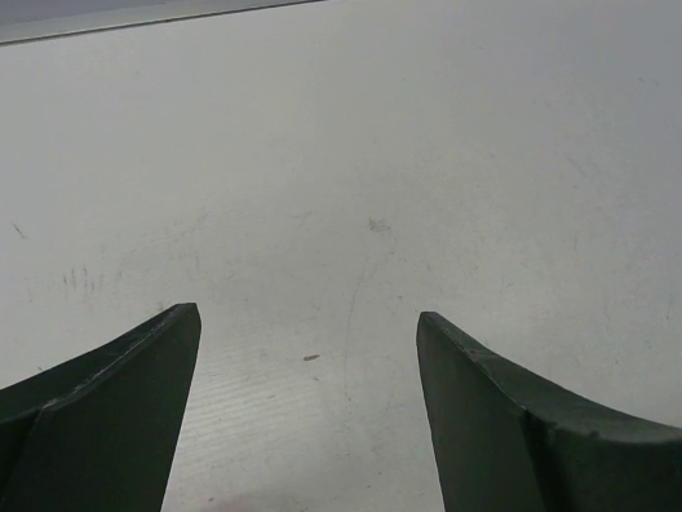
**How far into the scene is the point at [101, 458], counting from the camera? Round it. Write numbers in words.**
nine centimetres

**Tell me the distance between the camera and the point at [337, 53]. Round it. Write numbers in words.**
fifty-one centimetres

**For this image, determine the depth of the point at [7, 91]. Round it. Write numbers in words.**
forty-four centimetres

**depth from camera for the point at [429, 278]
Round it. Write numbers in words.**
forty-four centimetres

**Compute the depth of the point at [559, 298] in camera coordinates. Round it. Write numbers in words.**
forty-five centimetres

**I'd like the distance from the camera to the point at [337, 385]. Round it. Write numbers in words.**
forty centimetres

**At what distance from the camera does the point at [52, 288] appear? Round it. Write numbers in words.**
thirty-nine centimetres

